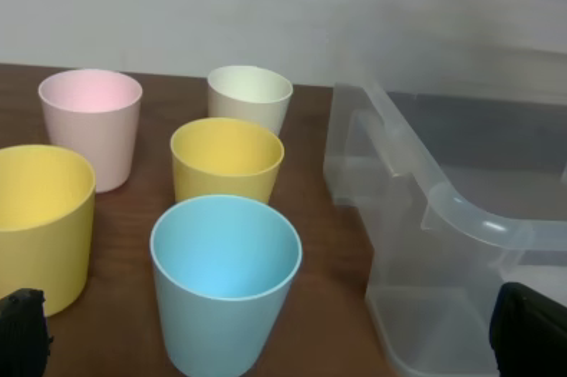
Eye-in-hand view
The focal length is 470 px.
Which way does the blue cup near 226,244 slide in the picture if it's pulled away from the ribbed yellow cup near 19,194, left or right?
right
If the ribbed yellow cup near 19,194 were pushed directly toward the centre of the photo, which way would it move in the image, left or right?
right
